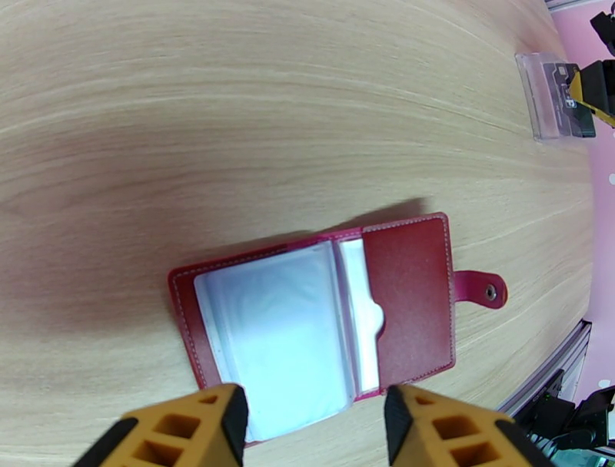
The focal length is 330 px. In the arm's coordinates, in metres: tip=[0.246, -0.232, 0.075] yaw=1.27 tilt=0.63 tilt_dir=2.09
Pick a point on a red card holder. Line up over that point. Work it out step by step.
Red card holder: at (415, 286)
Spot straight below the gripper: (259, 342)
Error right in the image ~ 0.093 m
Error up in the image ~ 0.020 m
Image right, in the arm's axes = (cos(yaw), sin(yaw)) = (cos(1.27), sin(1.27)) = (0.296, 0.955)
Image up, in the arm's axes = (-sin(yaw), cos(yaw)) = (-0.955, 0.296)
Move = error right * image right + error up * image up = 0.093 * (0.296, 0.955) + 0.020 * (-0.955, 0.296) = (0.008, 0.095) m
Goal = tip + move = (0.246, -0.232) + (0.008, 0.095) = (0.254, -0.137) m
Distance to move = sqrt(0.008**2 + 0.095**2) = 0.095 m
Lined up before moving (within 0.02 m)? 0.095 >= 0.02, so no
